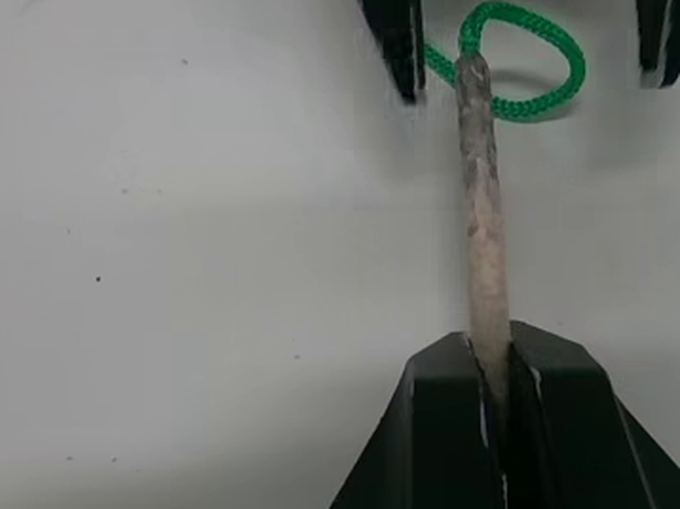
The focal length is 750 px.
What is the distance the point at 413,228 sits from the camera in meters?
0.113

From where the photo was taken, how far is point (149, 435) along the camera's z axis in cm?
10.5

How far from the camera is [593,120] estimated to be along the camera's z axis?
0.117 m

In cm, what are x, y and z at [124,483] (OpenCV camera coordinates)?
(-2.9, 3.1, 10.3)

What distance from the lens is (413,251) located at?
0.112m

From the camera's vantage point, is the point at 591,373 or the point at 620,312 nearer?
the point at 591,373

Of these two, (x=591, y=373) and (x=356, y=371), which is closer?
(x=591, y=373)

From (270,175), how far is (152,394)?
37 mm

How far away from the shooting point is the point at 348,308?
0.359ft

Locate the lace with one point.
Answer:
[576, 67]

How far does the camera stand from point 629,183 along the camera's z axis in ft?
0.374

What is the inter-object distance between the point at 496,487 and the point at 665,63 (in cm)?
6.3

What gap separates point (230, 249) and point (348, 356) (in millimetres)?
24

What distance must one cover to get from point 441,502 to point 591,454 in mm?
15

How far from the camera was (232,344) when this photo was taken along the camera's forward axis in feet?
0.357

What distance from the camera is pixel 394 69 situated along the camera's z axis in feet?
0.324

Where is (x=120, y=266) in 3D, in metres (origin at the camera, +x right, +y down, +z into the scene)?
(-0.032, 0.002, 0.114)
